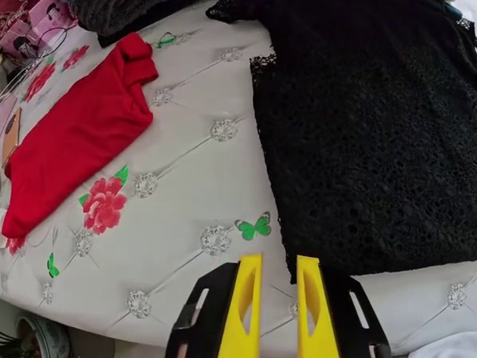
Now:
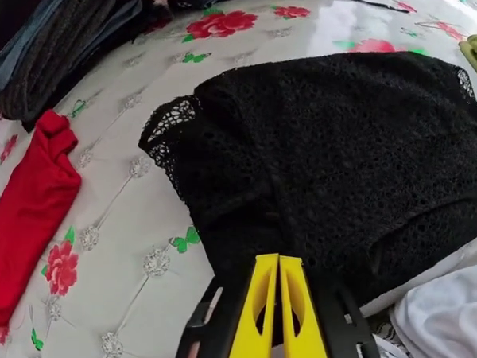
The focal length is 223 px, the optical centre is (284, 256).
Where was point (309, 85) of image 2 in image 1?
[424, 118]
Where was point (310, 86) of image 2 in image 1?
[425, 119]
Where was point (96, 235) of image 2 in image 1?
[154, 184]
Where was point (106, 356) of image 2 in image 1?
[128, 312]
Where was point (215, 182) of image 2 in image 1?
[309, 185]
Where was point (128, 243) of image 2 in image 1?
[189, 208]
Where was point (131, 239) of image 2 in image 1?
[194, 204]
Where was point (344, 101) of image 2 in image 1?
[450, 149]
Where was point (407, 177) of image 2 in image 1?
out of view
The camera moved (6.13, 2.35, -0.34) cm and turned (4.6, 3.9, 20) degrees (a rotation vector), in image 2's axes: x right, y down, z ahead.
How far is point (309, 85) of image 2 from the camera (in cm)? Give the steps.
Same point in image 1: (424, 118)
Lens distortion: too large to triangulate
Estimated depth ≈ 24.4 cm
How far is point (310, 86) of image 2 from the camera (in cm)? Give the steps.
Same point in image 1: (425, 119)
Lens distortion: too large to triangulate
Estimated depth ≈ 24.4 cm
